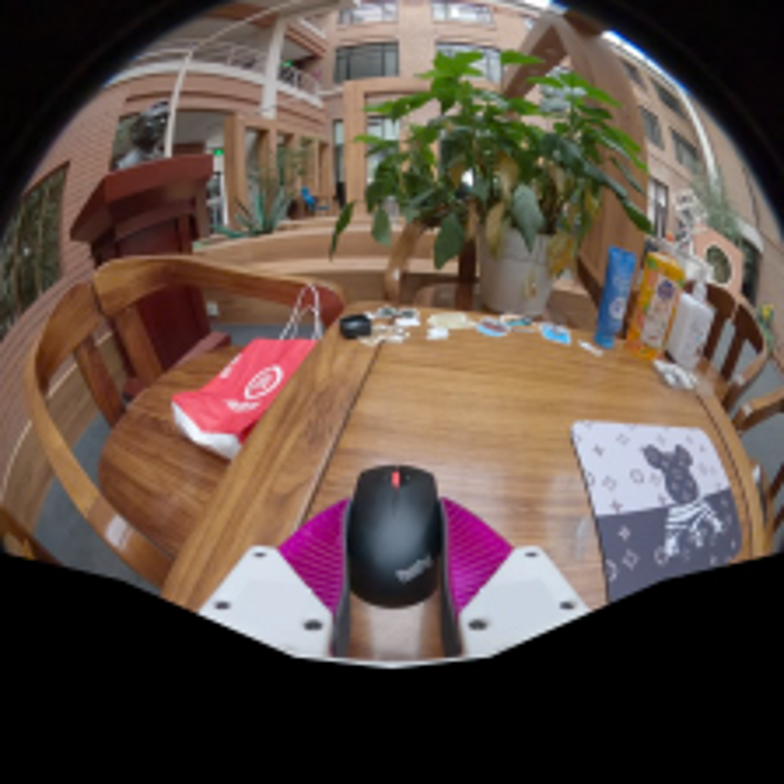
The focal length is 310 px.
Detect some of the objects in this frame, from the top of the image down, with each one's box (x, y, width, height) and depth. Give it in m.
1. blue tube: [595, 248, 42, 102], 0.320 m
2. sticker: [427, 312, 49, 17], 0.443 m
3. small black case: [340, 315, 31, 25], 0.392 m
4. sticker: [500, 315, 36, 17], 0.443 m
5. sticker: [476, 318, 35, 18], 0.429 m
6. sticker: [539, 322, 31, 24], 0.423 m
7. red paper bag: [172, 340, 143, 118], 0.453 m

